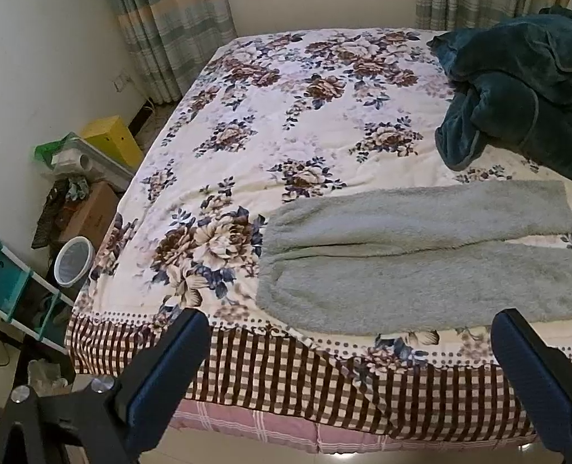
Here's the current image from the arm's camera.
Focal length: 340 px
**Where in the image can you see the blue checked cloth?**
This image doesn't seem to have a blue checked cloth in it.

